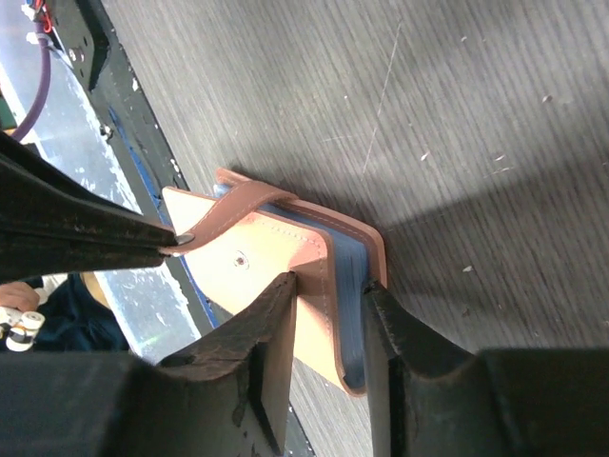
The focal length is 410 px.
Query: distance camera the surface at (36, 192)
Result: 0.100 m
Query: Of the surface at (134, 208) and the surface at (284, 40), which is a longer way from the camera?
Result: The surface at (134, 208)
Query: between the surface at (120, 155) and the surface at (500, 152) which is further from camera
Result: The surface at (120, 155)
